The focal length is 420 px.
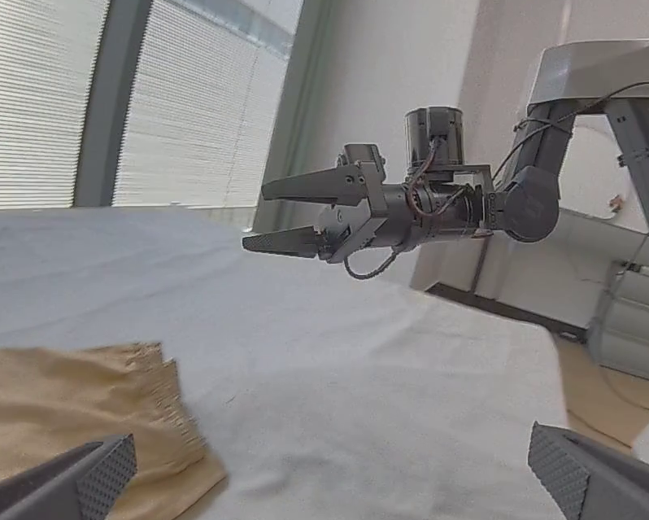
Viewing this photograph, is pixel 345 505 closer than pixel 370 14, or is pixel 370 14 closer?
pixel 345 505

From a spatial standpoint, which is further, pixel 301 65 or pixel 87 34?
pixel 301 65

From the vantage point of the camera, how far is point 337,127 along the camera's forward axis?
7.047 feet

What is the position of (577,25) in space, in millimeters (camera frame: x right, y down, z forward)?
(1629, -1469, 2197)

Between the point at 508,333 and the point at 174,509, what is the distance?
949 millimetres

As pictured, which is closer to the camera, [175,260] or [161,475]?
[161,475]

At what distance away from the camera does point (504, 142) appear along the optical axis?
2.460 metres

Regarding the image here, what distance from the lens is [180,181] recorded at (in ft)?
5.707

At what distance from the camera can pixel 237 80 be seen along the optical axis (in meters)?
1.844

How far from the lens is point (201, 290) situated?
87.0cm

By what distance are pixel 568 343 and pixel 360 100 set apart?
193.3cm

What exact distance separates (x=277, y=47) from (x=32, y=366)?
2017 mm

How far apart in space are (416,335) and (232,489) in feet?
1.932

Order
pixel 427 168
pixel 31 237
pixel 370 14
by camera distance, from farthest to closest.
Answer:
pixel 370 14 → pixel 31 237 → pixel 427 168

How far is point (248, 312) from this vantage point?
82.5cm

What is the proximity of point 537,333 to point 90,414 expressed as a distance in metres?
1.094

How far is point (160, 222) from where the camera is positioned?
1328 millimetres

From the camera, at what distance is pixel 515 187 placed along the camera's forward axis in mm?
355

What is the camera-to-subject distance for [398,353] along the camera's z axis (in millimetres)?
780

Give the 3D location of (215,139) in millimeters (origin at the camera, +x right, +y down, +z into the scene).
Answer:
(-499, -548, 1847)

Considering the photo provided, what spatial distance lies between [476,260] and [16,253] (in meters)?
2.415

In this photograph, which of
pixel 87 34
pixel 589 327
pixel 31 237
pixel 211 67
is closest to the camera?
pixel 31 237

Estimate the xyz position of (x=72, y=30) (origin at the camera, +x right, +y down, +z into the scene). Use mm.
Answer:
(-843, -749, 1150)
